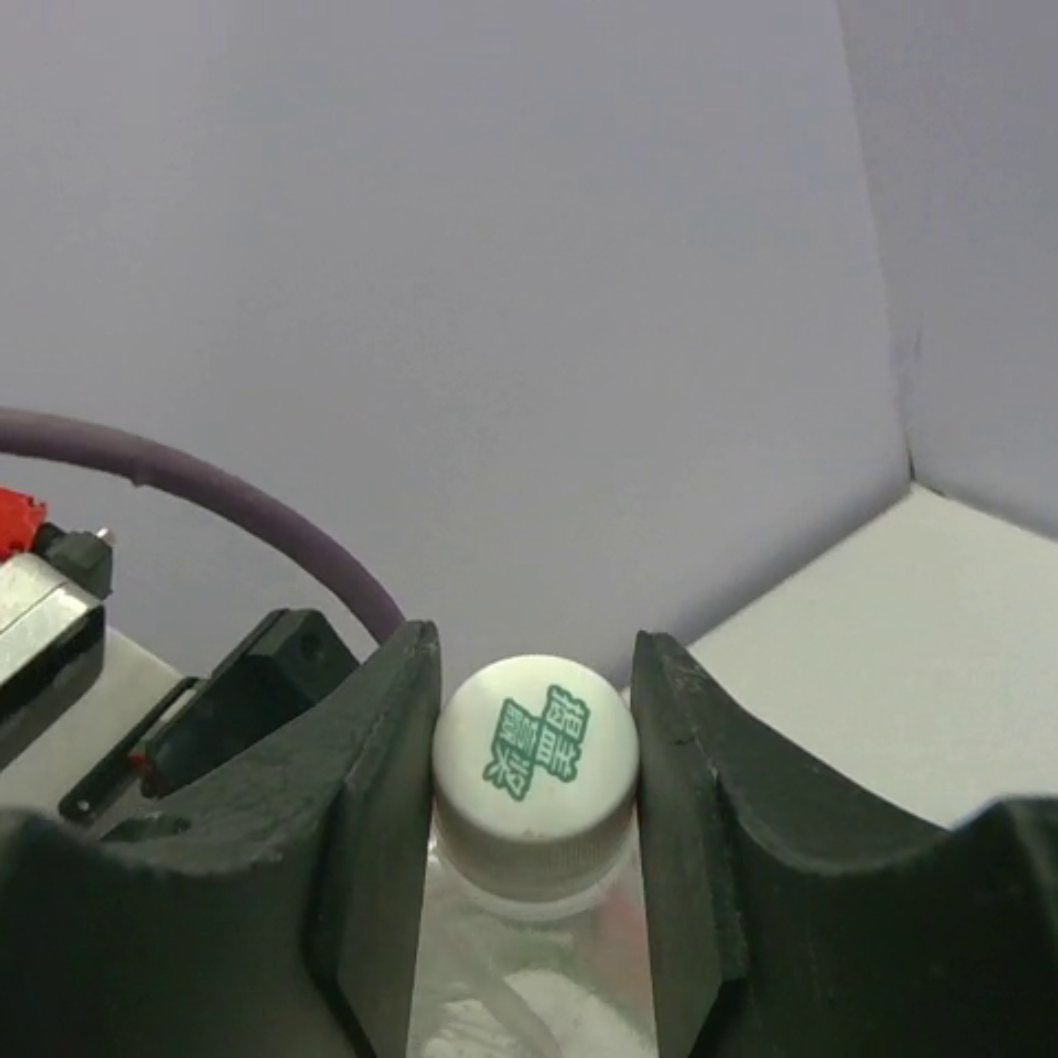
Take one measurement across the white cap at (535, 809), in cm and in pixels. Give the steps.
Physical size ≈ 3.4 cm
Edges: (535, 655), (535, 902)
Apparent size = 902 - 655 = 247 px
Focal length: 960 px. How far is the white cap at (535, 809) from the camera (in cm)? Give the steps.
Distance = focal length * physical size / apparent size = 960 * 3.4 / 247 = 13.2 cm
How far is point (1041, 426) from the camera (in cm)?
79.2
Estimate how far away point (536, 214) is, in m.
0.67
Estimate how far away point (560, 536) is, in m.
0.78
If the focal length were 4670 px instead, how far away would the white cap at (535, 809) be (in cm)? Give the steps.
Distance = focal length * physical size / apparent size = 4670 * 3.4 / 247 = 64.3 cm
